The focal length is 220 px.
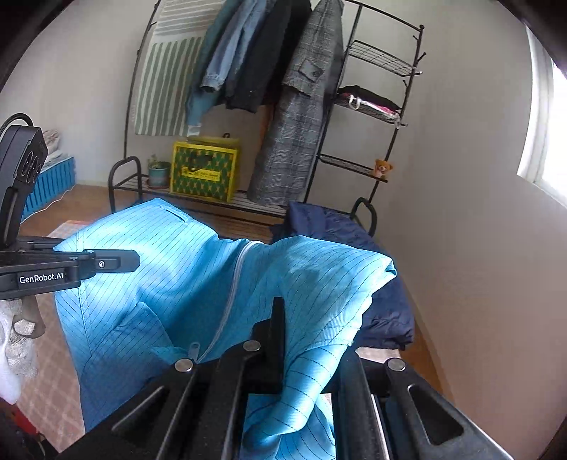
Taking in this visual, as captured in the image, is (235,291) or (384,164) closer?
(235,291)

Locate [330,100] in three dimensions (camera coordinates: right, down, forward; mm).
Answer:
(200, -652, 813)

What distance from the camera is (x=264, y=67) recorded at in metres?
0.580

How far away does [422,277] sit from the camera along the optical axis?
1.042 meters

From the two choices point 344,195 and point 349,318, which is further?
point 344,195

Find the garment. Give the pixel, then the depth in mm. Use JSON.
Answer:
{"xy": [184, 283], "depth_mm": 169}

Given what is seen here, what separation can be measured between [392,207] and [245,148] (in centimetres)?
110.4

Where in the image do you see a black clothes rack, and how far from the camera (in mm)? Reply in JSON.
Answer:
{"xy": [389, 148], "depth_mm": 949}

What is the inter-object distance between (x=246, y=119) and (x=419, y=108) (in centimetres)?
120.5

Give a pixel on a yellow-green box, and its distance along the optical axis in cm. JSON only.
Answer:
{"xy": [204, 170], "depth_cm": 92.7}

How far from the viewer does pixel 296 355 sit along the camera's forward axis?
0.248 feet

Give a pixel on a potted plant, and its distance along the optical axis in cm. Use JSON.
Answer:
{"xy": [158, 173], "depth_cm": 97.3}

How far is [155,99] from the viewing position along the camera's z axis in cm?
77.3

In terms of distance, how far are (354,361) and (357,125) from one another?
142.0 cm

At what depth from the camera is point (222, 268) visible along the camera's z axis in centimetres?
18.6

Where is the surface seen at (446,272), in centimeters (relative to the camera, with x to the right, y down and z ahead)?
(79.8, 13.6, 86.2)

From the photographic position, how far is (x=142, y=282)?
0.145m

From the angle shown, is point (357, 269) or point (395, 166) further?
point (395, 166)

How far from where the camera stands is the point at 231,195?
1011mm

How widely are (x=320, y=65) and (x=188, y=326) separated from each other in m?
0.836

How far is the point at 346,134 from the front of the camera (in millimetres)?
1208
